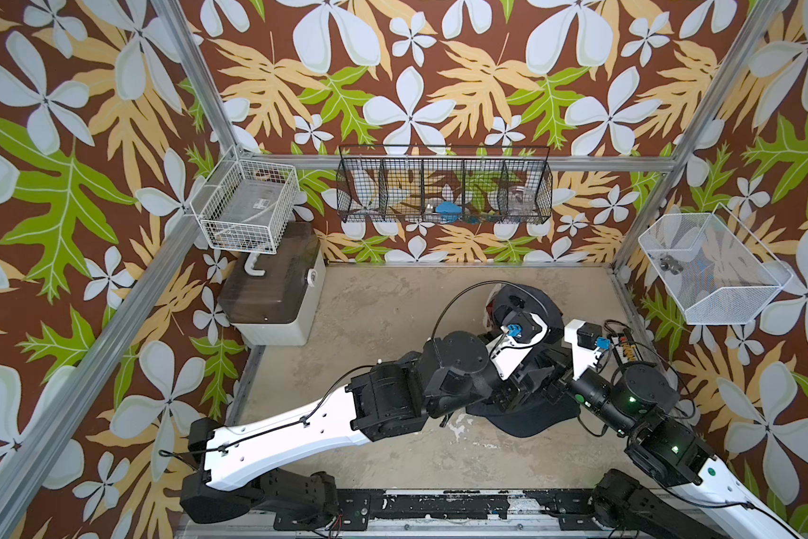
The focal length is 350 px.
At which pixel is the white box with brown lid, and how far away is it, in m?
(268, 298), 0.936 m
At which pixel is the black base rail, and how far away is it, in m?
(574, 508), 0.758 m
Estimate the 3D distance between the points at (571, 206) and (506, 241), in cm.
23.4
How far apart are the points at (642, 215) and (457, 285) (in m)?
0.622
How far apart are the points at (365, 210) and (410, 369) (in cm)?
77.7
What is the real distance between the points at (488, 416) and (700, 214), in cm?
75.2
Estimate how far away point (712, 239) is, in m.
0.842
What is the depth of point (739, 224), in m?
0.760
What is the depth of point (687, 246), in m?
0.919
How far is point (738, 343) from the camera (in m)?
0.765
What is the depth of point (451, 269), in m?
1.229
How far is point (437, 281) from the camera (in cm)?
119.5
